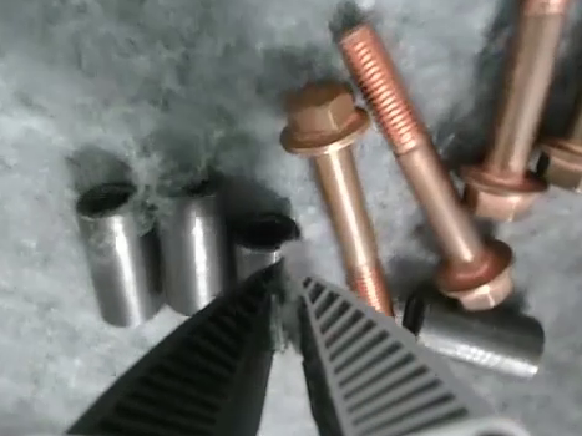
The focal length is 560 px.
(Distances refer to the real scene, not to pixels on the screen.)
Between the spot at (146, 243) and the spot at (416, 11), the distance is 0.084m.
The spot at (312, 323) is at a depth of 0.110m.
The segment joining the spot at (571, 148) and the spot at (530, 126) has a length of 0.010m.
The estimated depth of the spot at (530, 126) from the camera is 0.119m.
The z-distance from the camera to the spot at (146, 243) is 0.143m.
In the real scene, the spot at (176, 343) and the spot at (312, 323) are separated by 0.026m, point to point.
